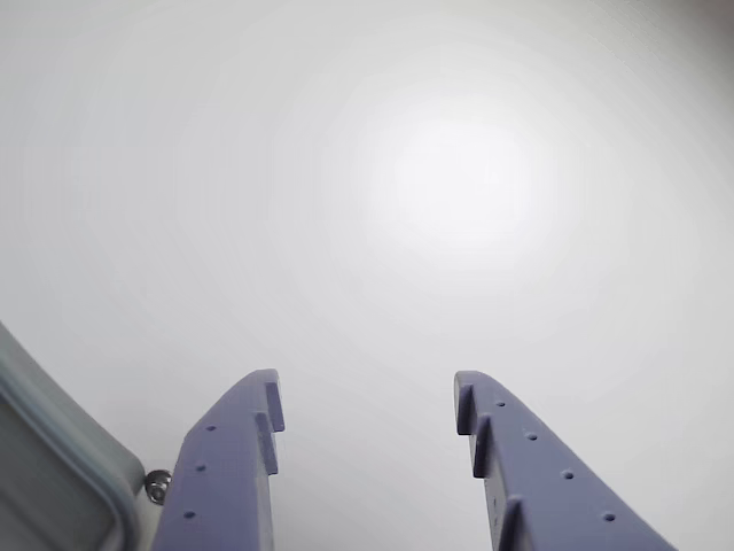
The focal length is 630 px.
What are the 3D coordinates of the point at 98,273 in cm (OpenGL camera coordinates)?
(-16.4, -0.1, -29.1)

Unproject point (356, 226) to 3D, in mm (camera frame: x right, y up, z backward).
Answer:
(-27, 22, -306)

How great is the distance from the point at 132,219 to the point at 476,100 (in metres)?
0.187

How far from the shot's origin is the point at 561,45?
0.313 m

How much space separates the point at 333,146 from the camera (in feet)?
1.008

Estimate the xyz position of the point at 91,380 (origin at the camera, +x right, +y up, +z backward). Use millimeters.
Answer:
(-170, -57, -288)

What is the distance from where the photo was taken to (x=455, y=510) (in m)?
0.300

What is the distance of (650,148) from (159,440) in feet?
0.987

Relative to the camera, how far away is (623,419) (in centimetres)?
30.4

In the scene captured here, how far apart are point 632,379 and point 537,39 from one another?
18.6 cm

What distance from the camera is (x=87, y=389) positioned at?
11.32 inches

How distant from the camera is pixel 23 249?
286 millimetres

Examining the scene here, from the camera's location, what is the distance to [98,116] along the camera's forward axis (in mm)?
294

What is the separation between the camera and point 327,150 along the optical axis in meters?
0.307

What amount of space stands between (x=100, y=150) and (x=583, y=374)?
279 millimetres

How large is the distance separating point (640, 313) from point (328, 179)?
0.173 metres

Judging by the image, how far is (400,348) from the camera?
302 mm

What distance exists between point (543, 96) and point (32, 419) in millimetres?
294
